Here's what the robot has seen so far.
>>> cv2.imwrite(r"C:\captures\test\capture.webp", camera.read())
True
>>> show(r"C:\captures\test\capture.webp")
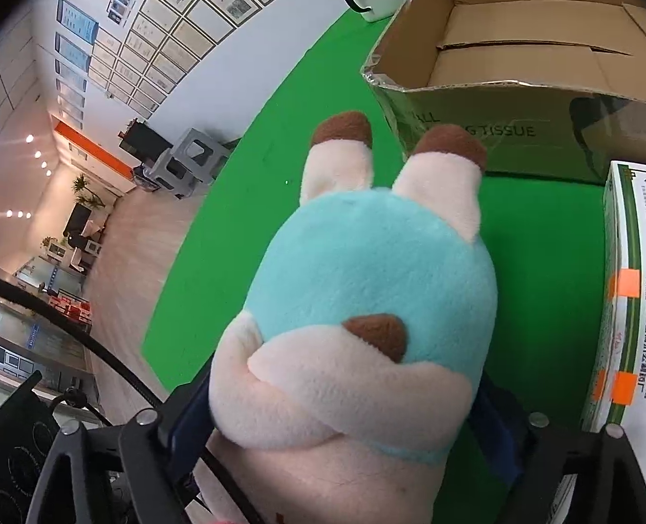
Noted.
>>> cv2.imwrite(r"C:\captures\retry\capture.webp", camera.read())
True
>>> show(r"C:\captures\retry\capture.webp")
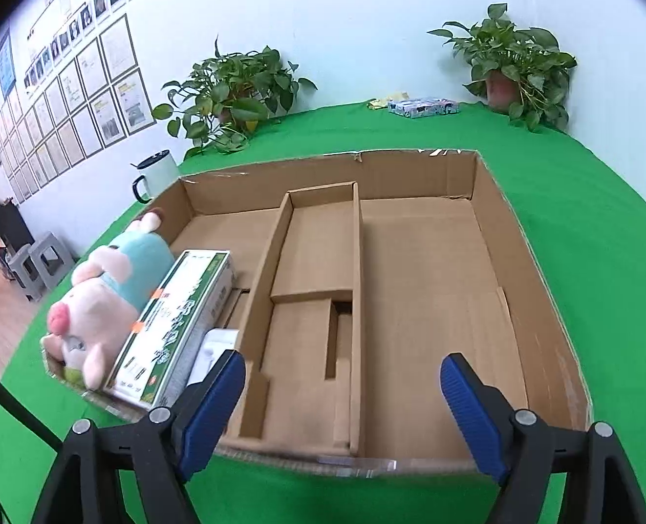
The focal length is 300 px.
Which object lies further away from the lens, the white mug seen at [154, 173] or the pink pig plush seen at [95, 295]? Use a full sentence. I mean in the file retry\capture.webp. Comparing how far the white mug seen at [154, 173] and the pink pig plush seen at [95, 295] are from the camera, the farther is the white mug.
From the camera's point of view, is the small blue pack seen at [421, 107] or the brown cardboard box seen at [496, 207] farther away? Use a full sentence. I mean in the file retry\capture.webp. Of the pair the brown cardboard box seen at [496, 207] and the small blue pack seen at [421, 107], the one farther out is the small blue pack.
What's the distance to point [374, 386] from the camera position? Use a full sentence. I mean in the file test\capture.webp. From where the picture was taken, point [374, 386] is about 0.065 m away.
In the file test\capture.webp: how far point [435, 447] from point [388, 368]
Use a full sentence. The distance separating point [435, 447] and point [388, 368] is roughly 0.028 m.
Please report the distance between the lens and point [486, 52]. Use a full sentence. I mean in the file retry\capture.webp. Measured from the camera, point [486, 52] is 0.568 m away.
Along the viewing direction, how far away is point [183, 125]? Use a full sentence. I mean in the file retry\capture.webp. By my estimate, point [183, 125] is 0.861 m from the camera.
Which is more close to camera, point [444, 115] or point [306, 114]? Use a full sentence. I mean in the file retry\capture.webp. For point [444, 115] versus point [306, 114], closer to the camera is point [444, 115].
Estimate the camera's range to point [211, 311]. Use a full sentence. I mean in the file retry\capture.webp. Point [211, 311] has a depth from the camera of 0.254 m.
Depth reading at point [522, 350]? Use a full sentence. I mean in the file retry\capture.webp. From where the picture was taken, point [522, 350] is about 0.179 m away.
